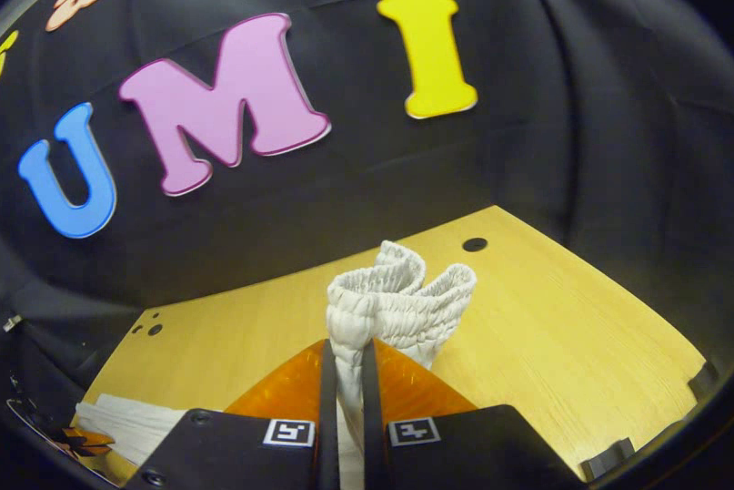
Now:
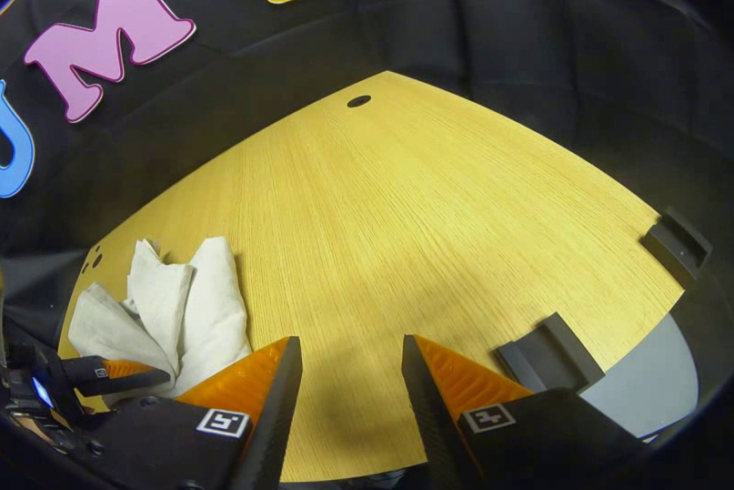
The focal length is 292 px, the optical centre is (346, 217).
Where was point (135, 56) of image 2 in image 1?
[257, 143]
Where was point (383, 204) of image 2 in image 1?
[520, 373]
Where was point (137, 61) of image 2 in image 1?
[258, 150]
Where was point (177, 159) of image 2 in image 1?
[272, 260]
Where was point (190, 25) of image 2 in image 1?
[324, 123]
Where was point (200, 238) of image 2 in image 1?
hidden
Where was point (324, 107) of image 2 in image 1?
[435, 242]
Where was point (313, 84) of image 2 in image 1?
[428, 210]
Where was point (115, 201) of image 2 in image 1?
[189, 281]
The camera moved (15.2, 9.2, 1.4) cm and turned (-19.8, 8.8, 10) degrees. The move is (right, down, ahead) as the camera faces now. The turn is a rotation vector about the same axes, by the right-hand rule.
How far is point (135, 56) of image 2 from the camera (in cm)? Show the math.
In image 1: (257, 143)
Lens distortion: too large to triangulate
Depth by eye ≈ 39.5 cm
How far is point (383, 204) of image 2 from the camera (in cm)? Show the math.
In image 1: (520, 373)
Lens distortion: too large to triangulate
Depth by eye ≈ 33.6 cm
